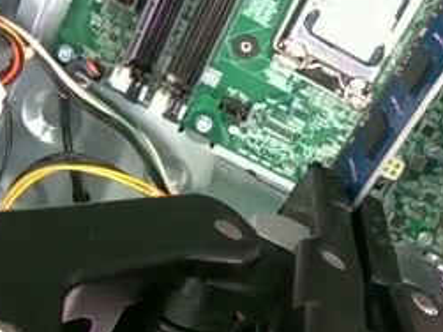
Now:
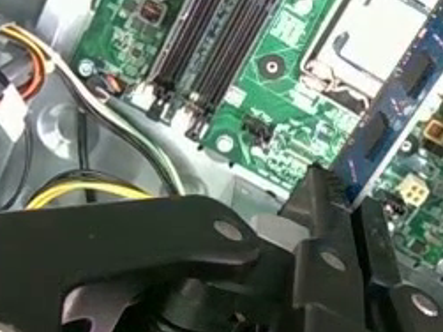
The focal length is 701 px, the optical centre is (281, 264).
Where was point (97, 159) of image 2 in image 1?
[81, 143]
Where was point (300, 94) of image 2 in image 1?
[275, 73]
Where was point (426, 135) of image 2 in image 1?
hidden
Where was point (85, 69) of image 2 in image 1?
[64, 55]
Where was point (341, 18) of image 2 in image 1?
out of view
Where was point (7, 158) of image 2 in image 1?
out of view
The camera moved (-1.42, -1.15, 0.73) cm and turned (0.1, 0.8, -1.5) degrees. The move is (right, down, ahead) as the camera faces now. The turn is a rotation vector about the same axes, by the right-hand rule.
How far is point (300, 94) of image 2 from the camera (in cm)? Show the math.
In image 1: (275, 73)
Lens distortion: small
Corrected for the turn = (275, 73) rotated by (-0.1, -0.8, 1.5) degrees = (270, 74)
Parallax in x = 270 - 300 = -30 px
Pixels from centre = 270 - 281 = -11 px
Depth = (focal length × move right - pixels from centre × move ahead) / parallax = (701 × (-1.42) - (-11) × 0.73) / (-30) = (-995.42 - (-8.03)) / (-30) = -987.39 / (-30) = 32.9 cm
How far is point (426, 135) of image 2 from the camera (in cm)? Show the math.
In image 1: hidden, so can't triangulate
Estimated depth ≈ 32.8 cm
